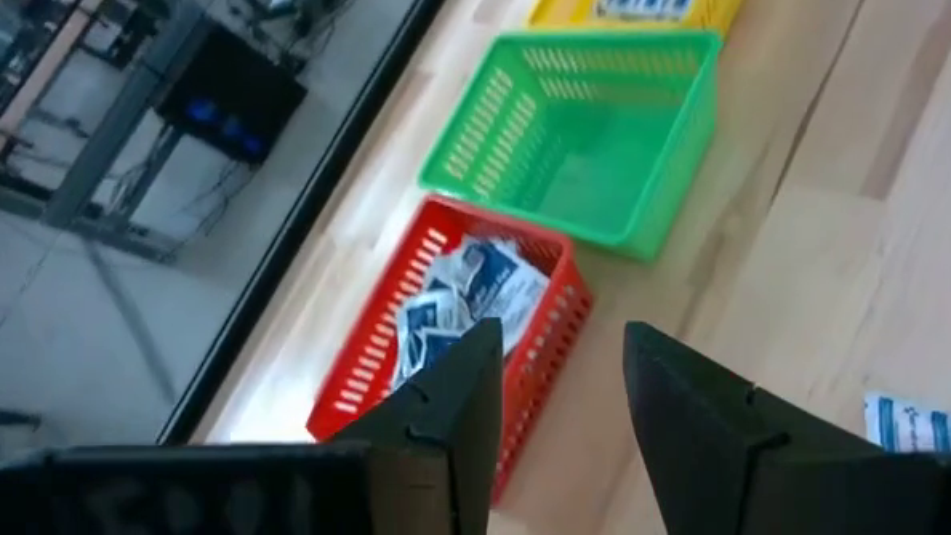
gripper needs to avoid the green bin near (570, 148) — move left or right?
left
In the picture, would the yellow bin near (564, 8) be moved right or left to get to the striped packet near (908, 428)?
right
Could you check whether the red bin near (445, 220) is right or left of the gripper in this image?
left
